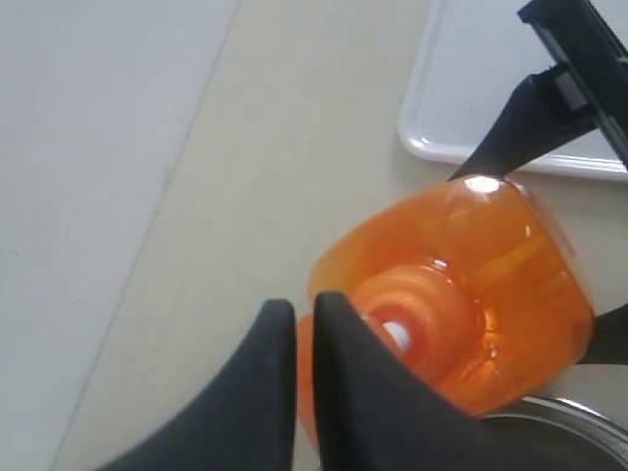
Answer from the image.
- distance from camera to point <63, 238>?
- ~38.5 centimeters.
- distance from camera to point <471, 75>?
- ~40.4 centimeters.
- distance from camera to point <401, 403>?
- ~7.8 centimeters.
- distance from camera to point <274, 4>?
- ~49.7 centimeters.
